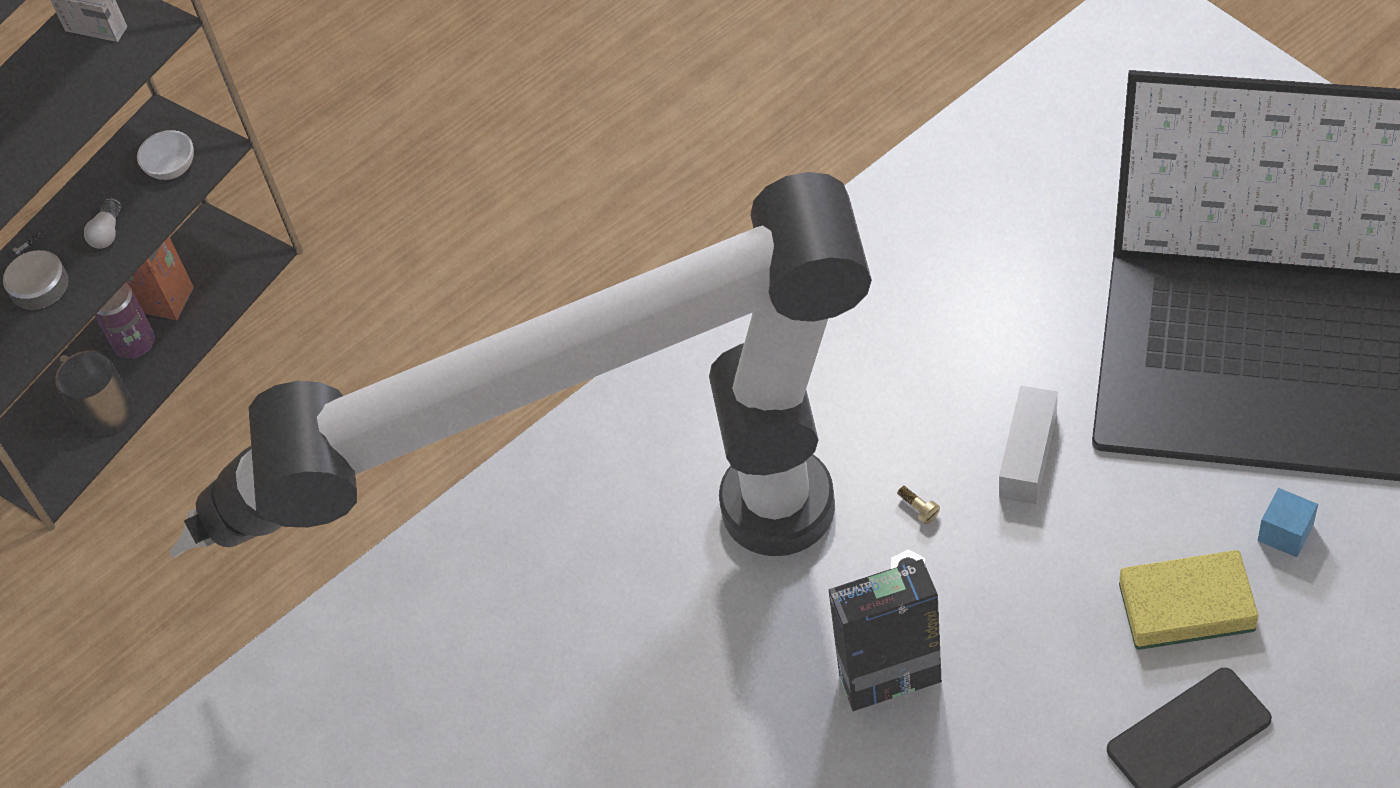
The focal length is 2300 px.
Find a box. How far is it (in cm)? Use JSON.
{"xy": [887, 634], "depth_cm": 203.7}
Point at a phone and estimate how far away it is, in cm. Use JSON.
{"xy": [1189, 732], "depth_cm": 208.3}
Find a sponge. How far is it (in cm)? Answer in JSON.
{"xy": [1188, 599], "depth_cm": 213.4}
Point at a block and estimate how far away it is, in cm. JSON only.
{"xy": [1028, 444], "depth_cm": 223.3}
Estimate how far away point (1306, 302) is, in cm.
232.3
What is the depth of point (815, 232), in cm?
189.1
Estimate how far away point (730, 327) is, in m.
2.398
